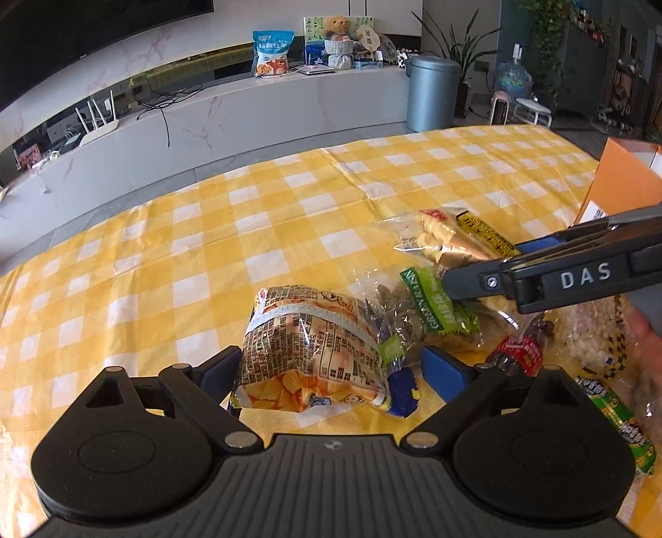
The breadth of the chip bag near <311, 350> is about 6.4cm.
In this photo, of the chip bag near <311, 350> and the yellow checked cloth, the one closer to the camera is the chip bag.
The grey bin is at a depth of 112.9cm.
